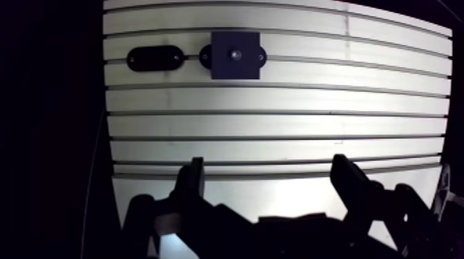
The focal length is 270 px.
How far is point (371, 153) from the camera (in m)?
0.508
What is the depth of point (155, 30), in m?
0.450
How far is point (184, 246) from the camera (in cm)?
54.6
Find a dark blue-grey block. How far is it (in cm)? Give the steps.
Position in the image: (235, 64)
Opposite edges: (212, 55), (258, 55)
Apparent size = 258 - 212 = 46 px
Real size ~ 7.1 cm
Depth = focal length * real size / apparent size = 270 * 7.1 / 46 = 41.7 cm
